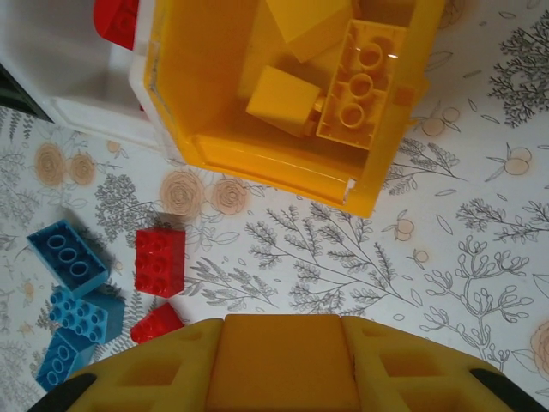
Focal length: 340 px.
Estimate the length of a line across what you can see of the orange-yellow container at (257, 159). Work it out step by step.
Actual size ≈ 12.5 cm
Edge pixels: (147, 48), (412, 110)
Size in the image = √((412 - 147)² + (110 - 48)²) = 272 px
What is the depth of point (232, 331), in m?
0.09
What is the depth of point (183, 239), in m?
0.26
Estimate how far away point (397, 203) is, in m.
0.20
